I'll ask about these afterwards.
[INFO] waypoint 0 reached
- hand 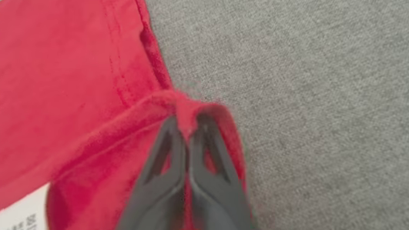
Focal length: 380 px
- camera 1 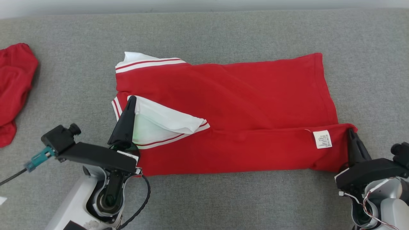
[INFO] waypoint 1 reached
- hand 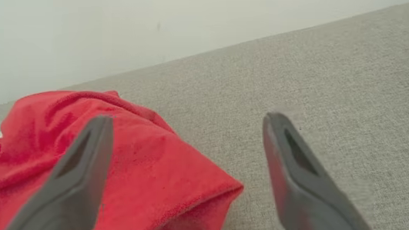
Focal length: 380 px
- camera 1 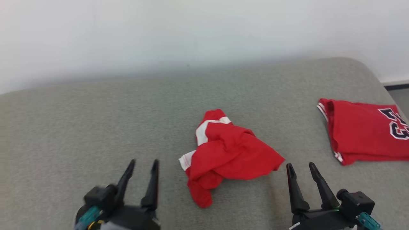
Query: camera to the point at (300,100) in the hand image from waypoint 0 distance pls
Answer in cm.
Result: I'd say 13.2 centimetres.
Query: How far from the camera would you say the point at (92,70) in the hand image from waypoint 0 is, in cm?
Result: Estimated at 17.6 centimetres.
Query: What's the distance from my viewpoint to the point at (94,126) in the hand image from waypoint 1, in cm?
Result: Roughly 10.3 centimetres from the viewpoint.
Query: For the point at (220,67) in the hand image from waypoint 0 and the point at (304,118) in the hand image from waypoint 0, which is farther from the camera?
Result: The farther one is the point at (220,67) in the hand image from waypoint 0.
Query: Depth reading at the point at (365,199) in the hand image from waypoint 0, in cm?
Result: I'd estimate 10.9 centimetres.
